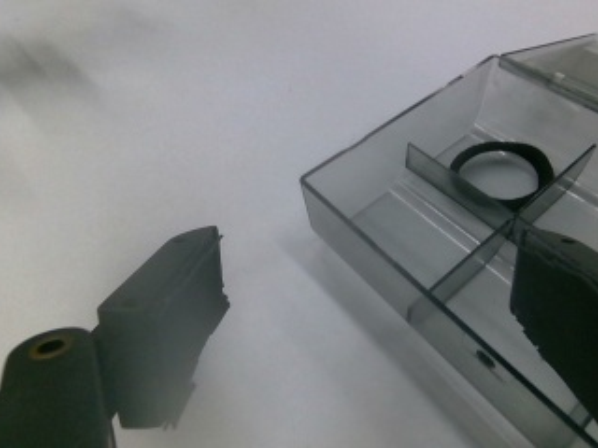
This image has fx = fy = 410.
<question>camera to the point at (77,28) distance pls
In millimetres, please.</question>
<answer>That's 365 mm.</answer>
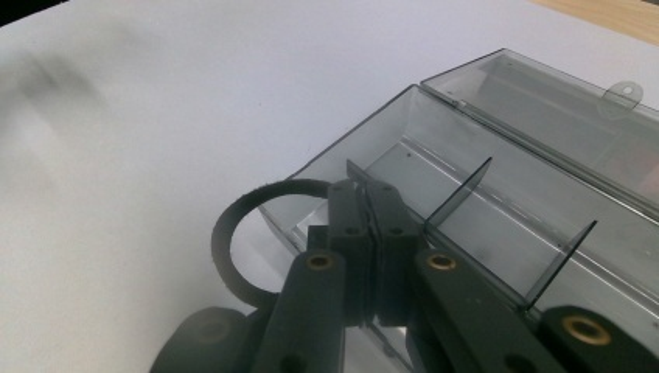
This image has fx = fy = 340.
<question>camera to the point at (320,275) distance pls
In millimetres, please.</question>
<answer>That's 68 mm.</answer>
